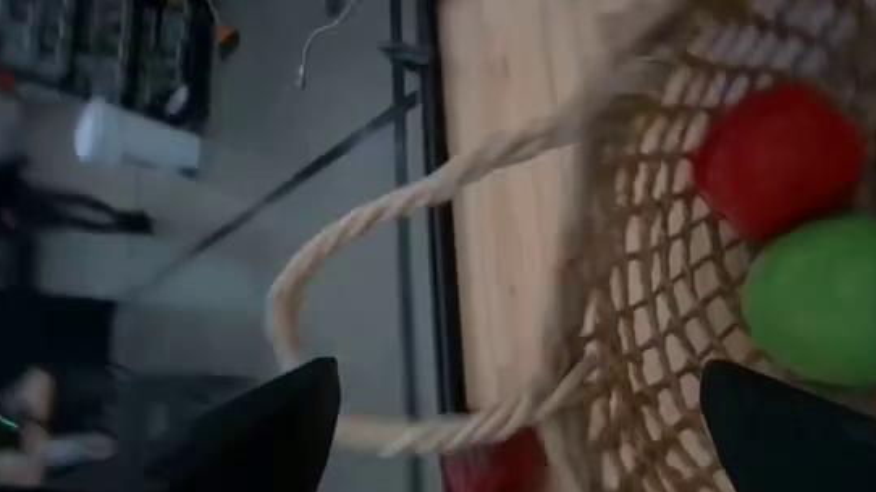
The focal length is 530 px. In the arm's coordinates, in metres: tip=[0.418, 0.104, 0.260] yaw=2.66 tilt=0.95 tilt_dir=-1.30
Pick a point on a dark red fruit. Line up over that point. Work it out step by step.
Dark red fruit: pixel (496, 475)
Going straight down, the gripper lands at: (827, 423)
Error right in the image ≈ -0.203 m
Error up in the image ≈ -0.030 m
Image right, in the arm's axes = (cos(yaw), sin(yaw)) = (cos(2.66), sin(2.66)) = (-0.886, 0.463)
Image up, in the arm's axes = (-sin(yaw), cos(yaw)) = (-0.463, -0.886)
Move = error right * image right + error up * image up = -0.203 * (-0.886, 0.463) + (-0.030) * (-0.463, -0.886) = (0.194, -0.067) m
Goal = tip + move = (0.418, 0.104) + (0.194, -0.067) = (0.612, 0.037) m
Length of the move = sqrt(0.194^2 + (-0.067)^2) = 0.205 m
Lined up before moving (within 0.02 m)? 0.205 >= 0.02, so no
